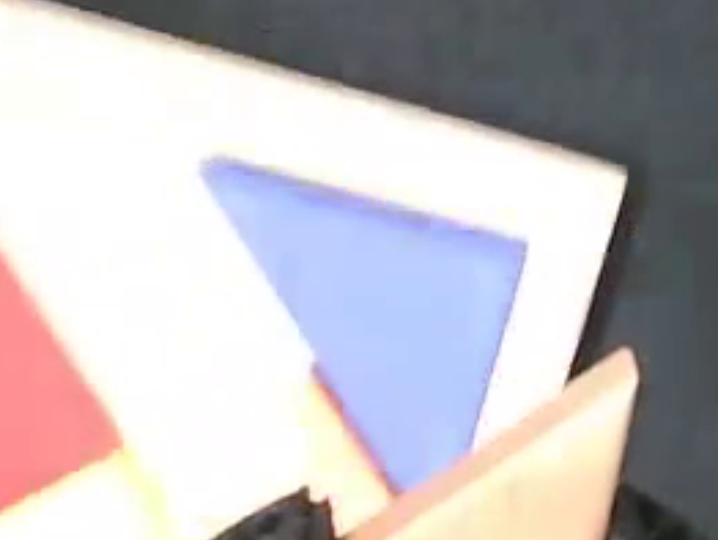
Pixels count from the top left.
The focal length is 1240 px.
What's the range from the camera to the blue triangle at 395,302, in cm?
18 centimeters
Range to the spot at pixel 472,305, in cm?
18 centimeters
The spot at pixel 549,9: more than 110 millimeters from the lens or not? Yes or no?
yes
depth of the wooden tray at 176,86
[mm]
178 millimeters
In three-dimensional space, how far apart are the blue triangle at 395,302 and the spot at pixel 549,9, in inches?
2 inches
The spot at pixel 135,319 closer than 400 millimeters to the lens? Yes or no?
yes
